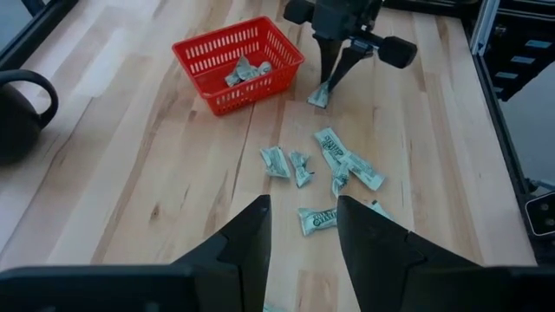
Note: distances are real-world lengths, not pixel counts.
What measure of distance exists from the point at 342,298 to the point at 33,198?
0.364 metres

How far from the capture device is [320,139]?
38.2 cm

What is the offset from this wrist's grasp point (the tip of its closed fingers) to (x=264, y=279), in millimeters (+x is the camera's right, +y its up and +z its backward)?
(-15, -18, 23)

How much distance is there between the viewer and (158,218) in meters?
0.317

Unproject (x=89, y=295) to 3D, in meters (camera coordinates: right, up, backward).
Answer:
(-0.024, -0.017, -0.035)

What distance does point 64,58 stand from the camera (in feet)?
1.415

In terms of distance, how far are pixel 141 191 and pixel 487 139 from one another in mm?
477

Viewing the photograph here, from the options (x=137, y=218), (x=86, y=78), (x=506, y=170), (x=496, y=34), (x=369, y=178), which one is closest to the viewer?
(x=137, y=218)

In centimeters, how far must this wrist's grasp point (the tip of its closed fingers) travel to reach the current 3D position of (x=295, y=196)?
23.4

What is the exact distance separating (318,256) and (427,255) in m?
0.261

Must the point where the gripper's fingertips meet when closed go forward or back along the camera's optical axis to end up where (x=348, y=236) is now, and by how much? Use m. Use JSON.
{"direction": "back", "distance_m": 0.017}

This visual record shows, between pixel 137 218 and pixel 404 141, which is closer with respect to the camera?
pixel 137 218

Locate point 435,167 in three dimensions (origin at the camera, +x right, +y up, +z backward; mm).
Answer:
(209, -12, -375)

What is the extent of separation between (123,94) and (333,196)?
329 mm

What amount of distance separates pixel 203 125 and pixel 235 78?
9.0 cm

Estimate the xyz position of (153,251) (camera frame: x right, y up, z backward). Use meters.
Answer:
(-0.135, -0.100, -0.299)

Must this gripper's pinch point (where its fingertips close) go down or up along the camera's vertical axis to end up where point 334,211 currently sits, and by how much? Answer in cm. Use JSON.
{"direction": "down", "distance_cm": 4.2}

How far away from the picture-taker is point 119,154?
1.164ft

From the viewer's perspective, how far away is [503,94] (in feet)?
2.300

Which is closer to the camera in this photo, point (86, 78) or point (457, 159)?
point (457, 159)

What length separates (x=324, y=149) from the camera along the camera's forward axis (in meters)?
0.375

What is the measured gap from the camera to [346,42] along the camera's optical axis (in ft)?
1.462

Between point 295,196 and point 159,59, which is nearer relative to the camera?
point 295,196

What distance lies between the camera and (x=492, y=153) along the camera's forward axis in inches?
15.45

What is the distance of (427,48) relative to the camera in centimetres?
49.8

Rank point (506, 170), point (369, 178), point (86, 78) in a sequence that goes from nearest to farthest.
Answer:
point (369, 178) < point (506, 170) < point (86, 78)

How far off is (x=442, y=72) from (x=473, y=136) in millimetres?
130
